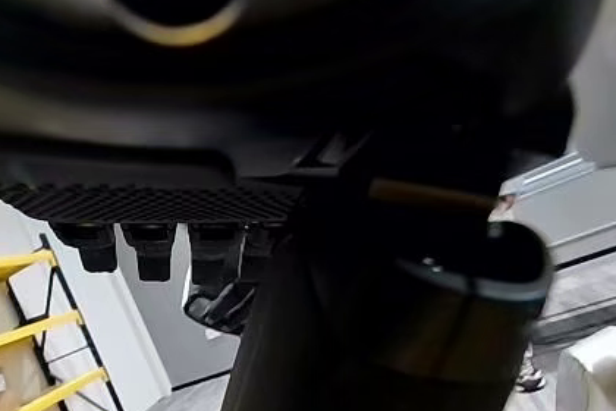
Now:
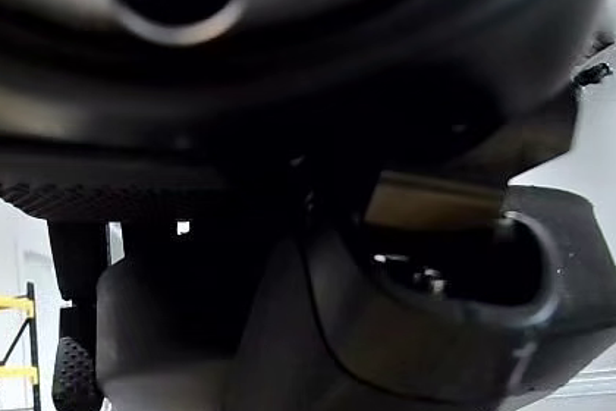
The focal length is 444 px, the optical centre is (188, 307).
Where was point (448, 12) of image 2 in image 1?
on the gripper
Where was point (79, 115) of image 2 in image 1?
on the gripper
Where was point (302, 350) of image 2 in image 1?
on the gripper
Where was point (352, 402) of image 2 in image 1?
on the gripper
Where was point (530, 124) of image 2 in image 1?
on the gripper
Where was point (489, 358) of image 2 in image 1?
on the gripper
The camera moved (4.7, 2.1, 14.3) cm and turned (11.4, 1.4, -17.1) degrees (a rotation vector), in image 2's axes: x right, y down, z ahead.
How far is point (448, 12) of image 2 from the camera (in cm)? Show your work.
In image 1: it moves with the camera, so can't triangulate
Depth ~ 4.8 cm
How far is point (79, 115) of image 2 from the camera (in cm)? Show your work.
In image 1: it moves with the camera, so can't triangulate
Depth ~ 5.7 cm
